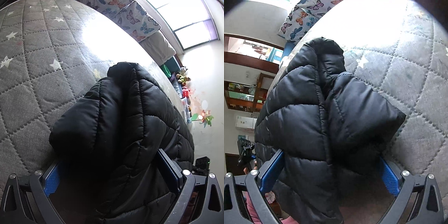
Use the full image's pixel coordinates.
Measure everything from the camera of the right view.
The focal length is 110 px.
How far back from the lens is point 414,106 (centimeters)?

10.1 centimeters

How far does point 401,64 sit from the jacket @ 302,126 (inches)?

5.9 inches

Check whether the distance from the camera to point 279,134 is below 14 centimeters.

yes

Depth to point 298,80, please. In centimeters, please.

10.2 centimeters

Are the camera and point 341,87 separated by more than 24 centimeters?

no

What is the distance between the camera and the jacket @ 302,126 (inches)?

3.5 inches

